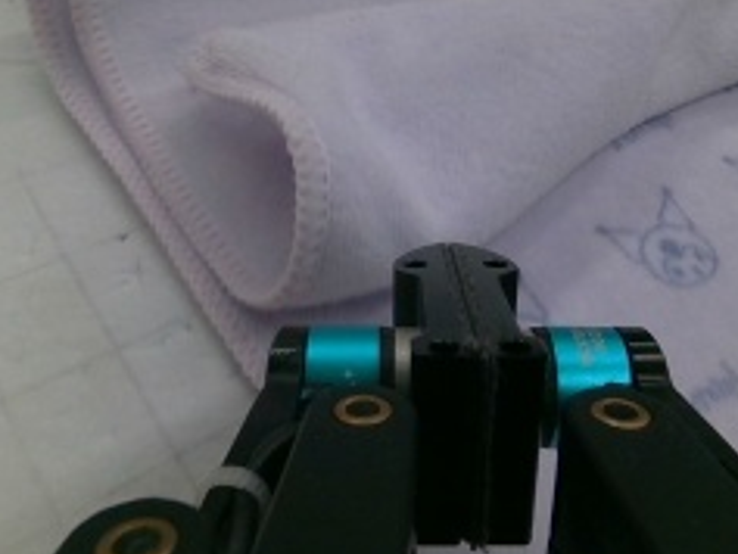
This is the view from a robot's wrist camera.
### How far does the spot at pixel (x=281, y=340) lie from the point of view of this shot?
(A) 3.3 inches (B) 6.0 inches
A

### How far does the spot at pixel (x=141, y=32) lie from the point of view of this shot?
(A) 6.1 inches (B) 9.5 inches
A

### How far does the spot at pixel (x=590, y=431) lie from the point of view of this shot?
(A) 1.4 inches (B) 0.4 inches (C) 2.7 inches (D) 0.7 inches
C

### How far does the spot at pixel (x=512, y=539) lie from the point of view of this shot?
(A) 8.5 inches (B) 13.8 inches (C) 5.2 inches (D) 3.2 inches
D

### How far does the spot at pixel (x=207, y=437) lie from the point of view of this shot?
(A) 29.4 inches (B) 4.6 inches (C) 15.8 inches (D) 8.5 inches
B

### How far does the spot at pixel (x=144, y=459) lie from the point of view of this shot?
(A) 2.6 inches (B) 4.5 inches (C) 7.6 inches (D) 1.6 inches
B

